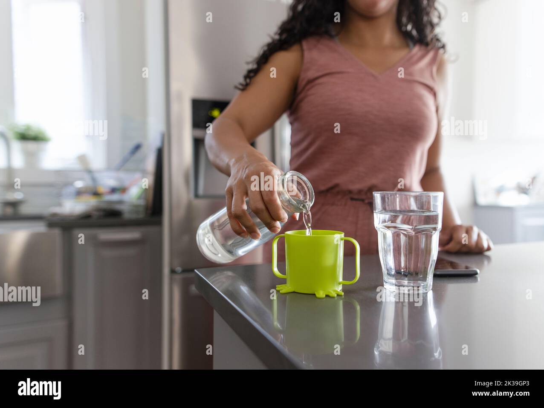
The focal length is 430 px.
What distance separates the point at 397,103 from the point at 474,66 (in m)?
2.66

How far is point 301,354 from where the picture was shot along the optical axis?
386 millimetres

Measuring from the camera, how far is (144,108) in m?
2.36

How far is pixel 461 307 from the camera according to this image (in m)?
0.53

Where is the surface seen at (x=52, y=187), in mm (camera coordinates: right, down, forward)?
(-1096, -81, 2139)

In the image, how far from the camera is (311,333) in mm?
436

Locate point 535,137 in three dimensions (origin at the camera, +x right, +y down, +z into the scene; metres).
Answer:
(2.05, -0.51, 3.31)

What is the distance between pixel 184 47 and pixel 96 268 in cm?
90

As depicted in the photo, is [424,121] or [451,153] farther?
[451,153]

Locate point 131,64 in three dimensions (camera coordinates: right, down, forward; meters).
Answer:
(-0.77, -0.76, 2.33)

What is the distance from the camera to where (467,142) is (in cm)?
337

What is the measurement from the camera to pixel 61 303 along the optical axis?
1562 mm

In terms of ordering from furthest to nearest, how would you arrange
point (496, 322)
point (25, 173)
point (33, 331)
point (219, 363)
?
point (25, 173), point (33, 331), point (219, 363), point (496, 322)

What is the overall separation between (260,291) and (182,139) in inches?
43.3

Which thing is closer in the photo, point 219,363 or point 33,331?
point 219,363

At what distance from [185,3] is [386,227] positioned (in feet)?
4.42

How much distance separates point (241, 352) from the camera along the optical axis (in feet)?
1.78

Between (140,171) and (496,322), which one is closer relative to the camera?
(496,322)

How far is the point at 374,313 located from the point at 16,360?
146 centimetres

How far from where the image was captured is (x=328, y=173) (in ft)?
3.54

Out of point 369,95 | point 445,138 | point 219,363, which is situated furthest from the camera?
point 445,138

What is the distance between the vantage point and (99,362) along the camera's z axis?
1.62 metres

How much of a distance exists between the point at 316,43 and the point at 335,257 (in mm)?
718
